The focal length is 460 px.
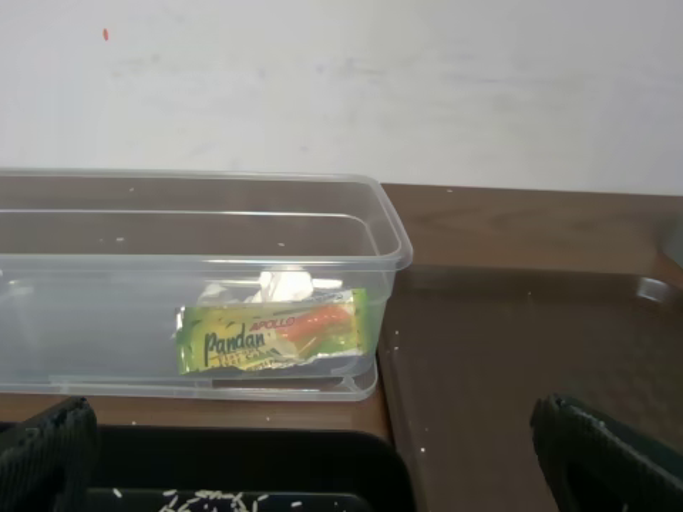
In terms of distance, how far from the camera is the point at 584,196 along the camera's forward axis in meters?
0.646

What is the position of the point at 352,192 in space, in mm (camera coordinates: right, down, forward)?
(8, -49, 358)

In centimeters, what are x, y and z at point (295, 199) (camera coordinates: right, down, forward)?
(-3.7, -4.4, 36.1)

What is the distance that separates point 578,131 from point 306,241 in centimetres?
42.8

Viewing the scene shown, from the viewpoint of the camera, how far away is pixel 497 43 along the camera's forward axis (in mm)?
540

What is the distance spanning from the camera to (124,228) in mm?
360

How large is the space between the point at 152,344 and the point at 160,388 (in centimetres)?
3.0

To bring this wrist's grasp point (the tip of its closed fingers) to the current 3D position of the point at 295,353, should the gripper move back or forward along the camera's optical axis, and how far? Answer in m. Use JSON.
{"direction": "forward", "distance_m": 0.208}

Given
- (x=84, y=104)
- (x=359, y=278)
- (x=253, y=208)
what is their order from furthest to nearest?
1. (x=84, y=104)
2. (x=253, y=208)
3. (x=359, y=278)

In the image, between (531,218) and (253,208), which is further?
(531,218)

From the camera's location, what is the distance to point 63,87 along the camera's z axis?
20.22 inches

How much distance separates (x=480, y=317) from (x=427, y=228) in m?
0.158

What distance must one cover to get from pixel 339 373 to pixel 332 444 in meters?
0.073

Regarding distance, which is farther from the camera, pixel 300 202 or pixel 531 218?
pixel 531 218

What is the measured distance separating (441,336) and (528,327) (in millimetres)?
78

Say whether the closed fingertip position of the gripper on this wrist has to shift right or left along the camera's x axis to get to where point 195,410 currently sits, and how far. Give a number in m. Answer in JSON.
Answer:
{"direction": "left", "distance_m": 0.085}

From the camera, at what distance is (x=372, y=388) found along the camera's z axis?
0.306 metres

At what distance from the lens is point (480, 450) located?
0.925 ft

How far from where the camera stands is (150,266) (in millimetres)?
242

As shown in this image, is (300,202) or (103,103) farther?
(103,103)

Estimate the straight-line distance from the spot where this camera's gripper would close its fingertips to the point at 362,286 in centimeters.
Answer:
17.6

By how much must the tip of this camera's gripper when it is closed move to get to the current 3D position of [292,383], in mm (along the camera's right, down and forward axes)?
(-26, 50, 207)

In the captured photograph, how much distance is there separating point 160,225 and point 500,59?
0.433 metres

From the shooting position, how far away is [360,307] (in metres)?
0.285

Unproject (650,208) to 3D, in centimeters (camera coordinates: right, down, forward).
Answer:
(40.9, -6.3, 63.2)

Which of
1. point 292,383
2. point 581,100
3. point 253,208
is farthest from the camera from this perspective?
point 581,100

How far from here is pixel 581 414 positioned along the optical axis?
85 mm
